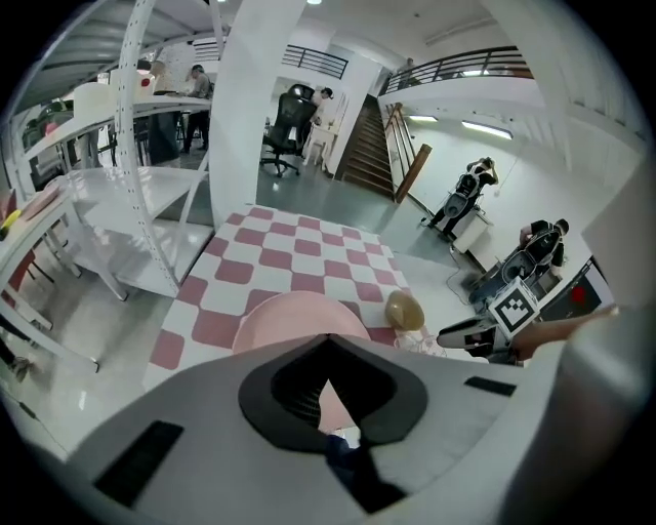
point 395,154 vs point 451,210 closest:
point 451,210
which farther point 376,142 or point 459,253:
point 376,142
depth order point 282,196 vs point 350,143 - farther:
point 350,143
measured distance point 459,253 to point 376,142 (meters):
3.16
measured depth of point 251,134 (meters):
0.61
